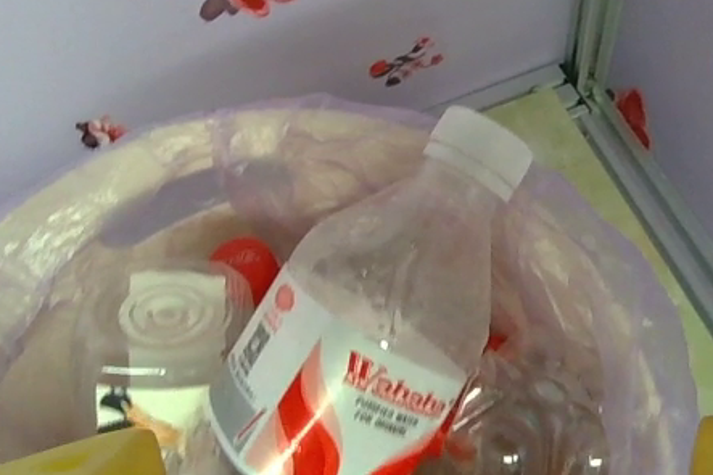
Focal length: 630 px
Does hugging the left side of the frame give less or more clearance from the liner at (604,289) than hugging the right side?

More

A vertical line sweeps across the photo from right to left. Which does it reach last, the liner at (604,289) or the red-labelled bottle at (354,361)?

The red-labelled bottle

